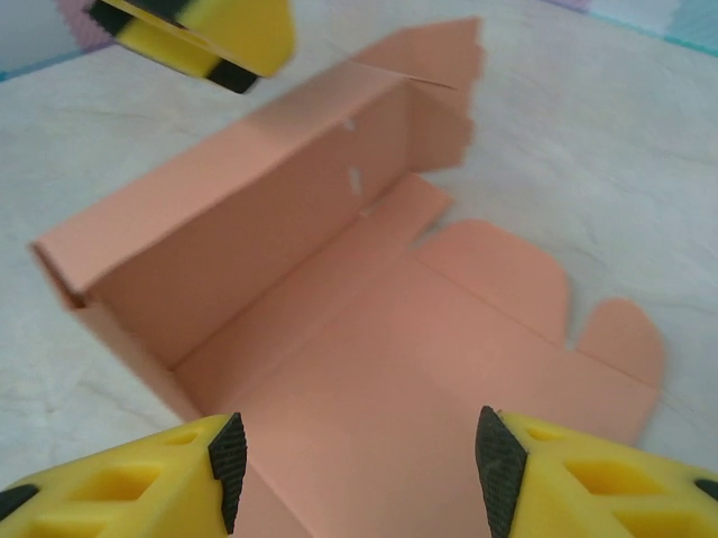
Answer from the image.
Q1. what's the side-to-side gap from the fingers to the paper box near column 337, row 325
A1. Left by 11 mm

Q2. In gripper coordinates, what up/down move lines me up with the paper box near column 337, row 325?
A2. Down by 58 mm

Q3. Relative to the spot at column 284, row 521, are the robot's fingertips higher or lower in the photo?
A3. Higher

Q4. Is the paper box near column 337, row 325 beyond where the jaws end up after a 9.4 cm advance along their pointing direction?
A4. Yep

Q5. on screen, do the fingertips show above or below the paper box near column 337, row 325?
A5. Below

